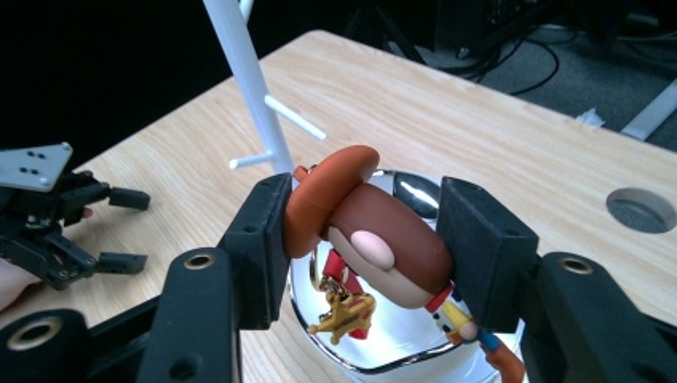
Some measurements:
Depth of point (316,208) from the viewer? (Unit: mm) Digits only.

92

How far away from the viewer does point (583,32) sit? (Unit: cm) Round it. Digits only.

151

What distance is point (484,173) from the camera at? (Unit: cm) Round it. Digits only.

35

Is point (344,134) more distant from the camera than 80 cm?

nope

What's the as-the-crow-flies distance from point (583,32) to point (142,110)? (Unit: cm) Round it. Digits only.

176

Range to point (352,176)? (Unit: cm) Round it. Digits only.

9

